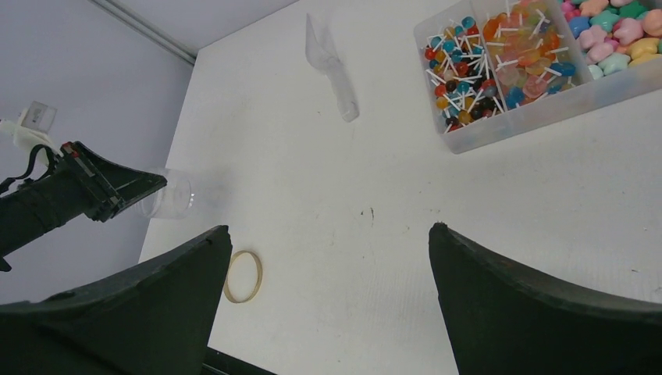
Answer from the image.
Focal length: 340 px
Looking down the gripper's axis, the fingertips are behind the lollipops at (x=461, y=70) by 28.4 cm.
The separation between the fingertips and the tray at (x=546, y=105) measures 29.4 cm.
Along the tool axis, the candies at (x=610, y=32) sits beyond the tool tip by 24.5 cm.
